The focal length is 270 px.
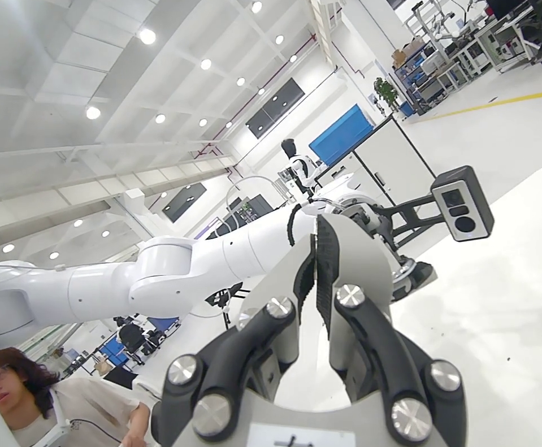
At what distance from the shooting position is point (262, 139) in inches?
240.87

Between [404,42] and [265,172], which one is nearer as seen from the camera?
[404,42]

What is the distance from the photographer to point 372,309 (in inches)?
3.11

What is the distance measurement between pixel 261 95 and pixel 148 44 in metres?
2.952

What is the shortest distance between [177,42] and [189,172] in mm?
2868

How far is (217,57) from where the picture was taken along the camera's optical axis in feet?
15.994

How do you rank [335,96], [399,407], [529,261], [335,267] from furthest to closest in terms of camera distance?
[335,96] > [529,261] > [335,267] > [399,407]

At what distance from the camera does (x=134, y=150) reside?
534.3 cm

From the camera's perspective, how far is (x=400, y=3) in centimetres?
537.0

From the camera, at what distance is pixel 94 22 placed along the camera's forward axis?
2925mm

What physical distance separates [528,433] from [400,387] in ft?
0.896

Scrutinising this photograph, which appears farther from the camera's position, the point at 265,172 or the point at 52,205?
the point at 265,172

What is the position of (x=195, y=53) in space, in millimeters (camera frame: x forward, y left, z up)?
(4340, 1152, 2606)

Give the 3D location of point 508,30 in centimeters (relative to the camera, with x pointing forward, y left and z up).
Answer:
(332.9, -327.5, 270.9)

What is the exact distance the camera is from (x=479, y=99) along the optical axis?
3.751m

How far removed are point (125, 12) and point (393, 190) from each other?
3429 millimetres

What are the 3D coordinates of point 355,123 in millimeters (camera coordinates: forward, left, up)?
(2041, -650, 758)

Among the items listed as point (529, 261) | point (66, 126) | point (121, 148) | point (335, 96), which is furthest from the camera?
point (335, 96)

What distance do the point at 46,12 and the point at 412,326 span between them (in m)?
3.964

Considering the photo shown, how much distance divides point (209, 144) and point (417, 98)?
4610 mm

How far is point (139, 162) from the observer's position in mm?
5698

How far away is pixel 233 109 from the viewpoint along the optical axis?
6.363 m

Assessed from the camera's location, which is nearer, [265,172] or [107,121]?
[107,121]
